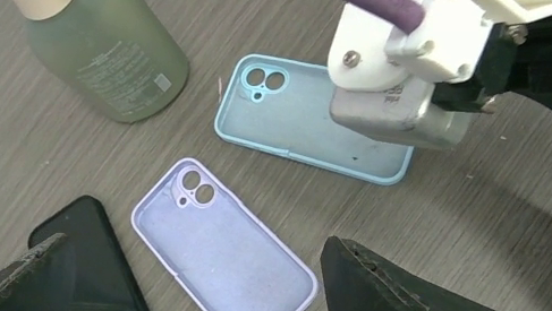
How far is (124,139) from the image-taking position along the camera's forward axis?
1.388 ft

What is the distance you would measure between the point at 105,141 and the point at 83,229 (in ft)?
0.270

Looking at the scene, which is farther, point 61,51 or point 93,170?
point 93,170

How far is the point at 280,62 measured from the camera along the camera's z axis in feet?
1.331

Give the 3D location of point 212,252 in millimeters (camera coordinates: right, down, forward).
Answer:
(-49, 74, 365)

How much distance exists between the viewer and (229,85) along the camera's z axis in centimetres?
40.6

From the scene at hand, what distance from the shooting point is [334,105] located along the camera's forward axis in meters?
0.171

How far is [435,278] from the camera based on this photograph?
0.330 m

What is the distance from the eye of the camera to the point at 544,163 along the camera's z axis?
0.340 metres

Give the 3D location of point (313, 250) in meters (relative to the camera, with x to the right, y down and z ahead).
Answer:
(0.026, 0.068, 0.353)

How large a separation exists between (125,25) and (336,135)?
17.2cm

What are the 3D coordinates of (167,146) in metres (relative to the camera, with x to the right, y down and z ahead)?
(-0.093, -0.008, 0.410)

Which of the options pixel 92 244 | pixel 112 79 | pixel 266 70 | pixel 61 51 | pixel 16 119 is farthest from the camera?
pixel 16 119

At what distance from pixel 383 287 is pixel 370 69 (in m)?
0.080

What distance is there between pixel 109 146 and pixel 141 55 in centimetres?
10.4

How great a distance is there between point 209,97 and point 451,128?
0.288 metres

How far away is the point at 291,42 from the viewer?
0.417m

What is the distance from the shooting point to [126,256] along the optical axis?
0.384m

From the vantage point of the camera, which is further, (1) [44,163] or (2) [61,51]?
(1) [44,163]

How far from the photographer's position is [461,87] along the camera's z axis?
5.75 inches

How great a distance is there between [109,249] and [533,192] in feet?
1.003

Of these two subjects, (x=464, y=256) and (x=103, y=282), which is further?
(x=103, y=282)

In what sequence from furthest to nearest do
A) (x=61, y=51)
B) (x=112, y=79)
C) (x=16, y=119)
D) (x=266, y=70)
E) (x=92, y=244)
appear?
(x=16, y=119), (x=266, y=70), (x=92, y=244), (x=112, y=79), (x=61, y=51)
